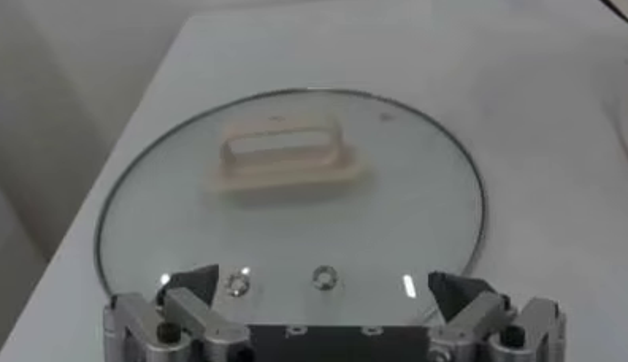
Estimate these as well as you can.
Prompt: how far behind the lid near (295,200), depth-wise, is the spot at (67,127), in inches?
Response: 16.2

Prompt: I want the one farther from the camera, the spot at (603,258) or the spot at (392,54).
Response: spot at (392,54)

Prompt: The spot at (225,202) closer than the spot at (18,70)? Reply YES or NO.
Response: YES

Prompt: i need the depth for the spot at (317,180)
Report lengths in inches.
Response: 14.1

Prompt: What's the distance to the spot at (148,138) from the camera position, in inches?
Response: 18.3

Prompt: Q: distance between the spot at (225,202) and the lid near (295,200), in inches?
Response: 2.1

